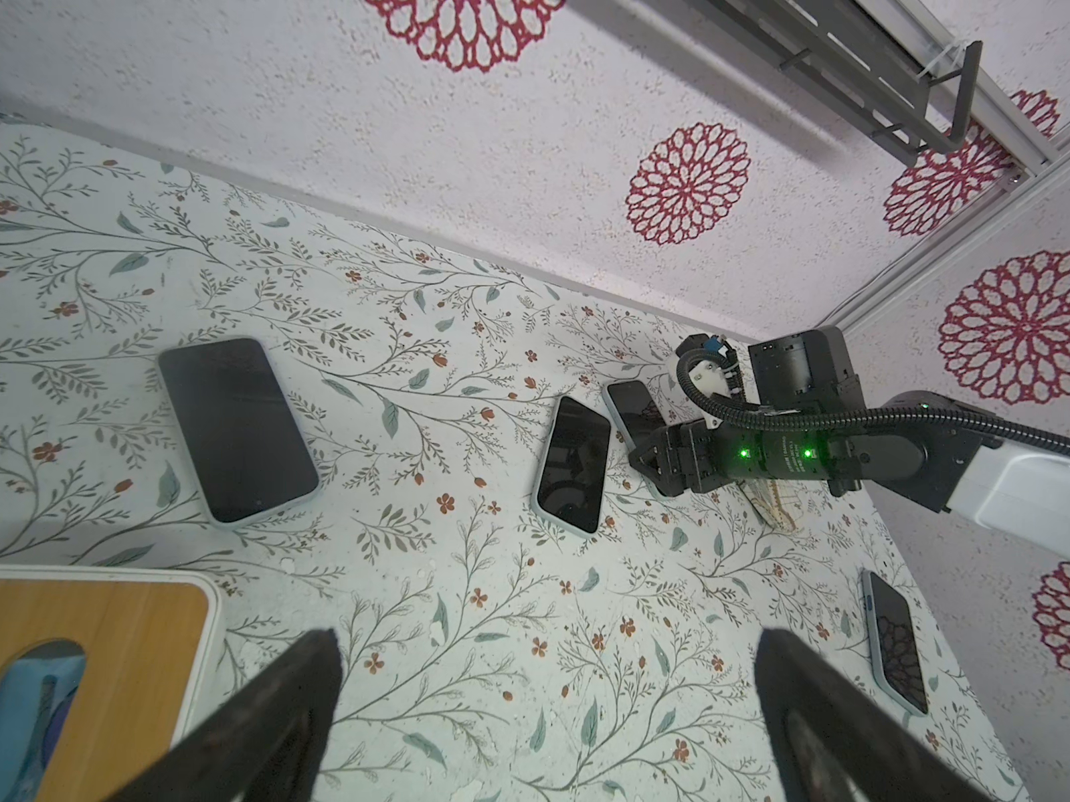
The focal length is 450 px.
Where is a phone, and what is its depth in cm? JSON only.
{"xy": [245, 444], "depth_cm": 33.3}
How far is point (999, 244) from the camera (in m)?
0.689
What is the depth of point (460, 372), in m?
0.471
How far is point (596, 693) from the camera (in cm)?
36.2
